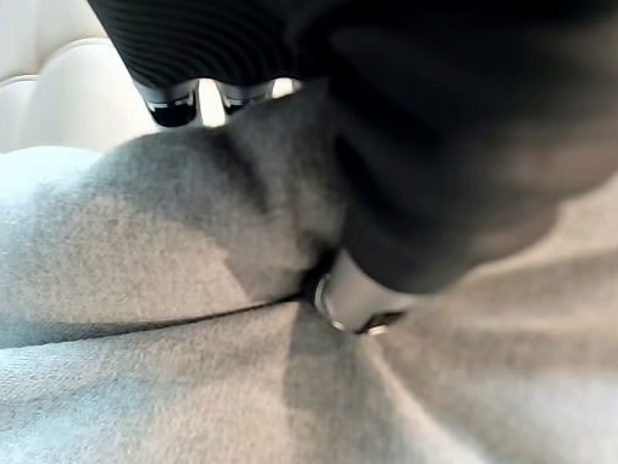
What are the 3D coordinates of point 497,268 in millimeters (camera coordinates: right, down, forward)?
(47, 9, 93)

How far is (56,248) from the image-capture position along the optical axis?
0.079 meters

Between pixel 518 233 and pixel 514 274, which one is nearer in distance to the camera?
pixel 518 233

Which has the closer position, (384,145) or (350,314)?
(384,145)

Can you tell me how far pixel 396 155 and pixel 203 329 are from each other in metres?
0.061

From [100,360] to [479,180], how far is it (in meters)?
0.086

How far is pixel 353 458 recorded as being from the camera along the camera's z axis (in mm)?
83

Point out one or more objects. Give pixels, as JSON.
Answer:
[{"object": "pale grey fabric cushion", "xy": [156, 342]}]

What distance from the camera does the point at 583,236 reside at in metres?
0.087

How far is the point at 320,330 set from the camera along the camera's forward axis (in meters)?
0.096

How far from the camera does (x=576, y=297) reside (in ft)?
0.296

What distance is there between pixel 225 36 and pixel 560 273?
0.301ft

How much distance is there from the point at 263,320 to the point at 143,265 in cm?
3.1

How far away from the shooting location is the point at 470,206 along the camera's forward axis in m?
0.060

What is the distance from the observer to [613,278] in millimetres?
86

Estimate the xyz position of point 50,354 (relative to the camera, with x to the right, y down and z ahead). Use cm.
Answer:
(-5.9, 2.8, 8.4)

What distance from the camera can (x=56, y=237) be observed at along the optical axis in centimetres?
7.9
